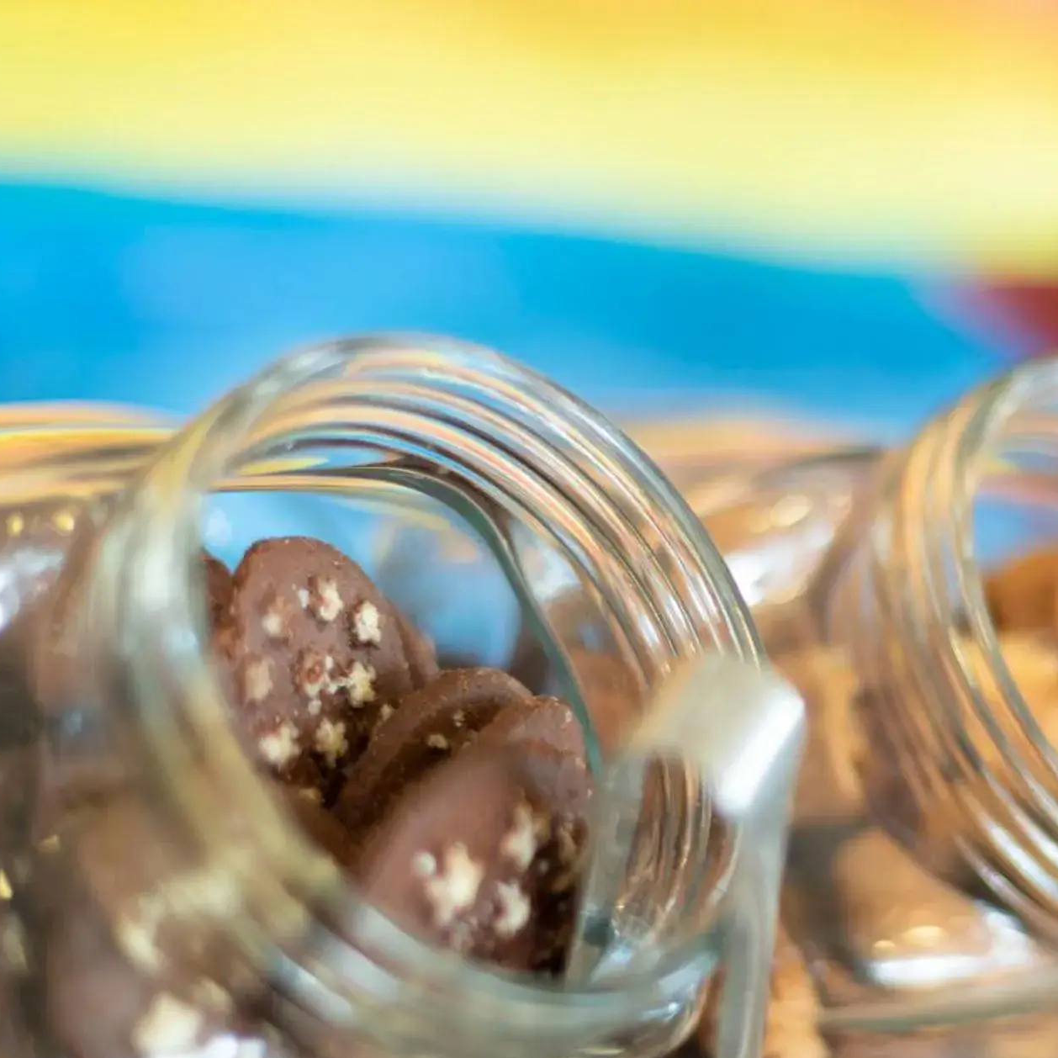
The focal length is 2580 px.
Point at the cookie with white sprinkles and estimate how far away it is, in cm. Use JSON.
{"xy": [309, 660], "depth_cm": 40.0}
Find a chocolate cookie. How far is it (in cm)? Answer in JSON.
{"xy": [154, 991], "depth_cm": 35.9}
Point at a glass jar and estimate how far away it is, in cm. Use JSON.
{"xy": [1013, 830], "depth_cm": 44.2}
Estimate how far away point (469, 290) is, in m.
0.720
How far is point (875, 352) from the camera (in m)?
0.877
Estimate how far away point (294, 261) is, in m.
0.672
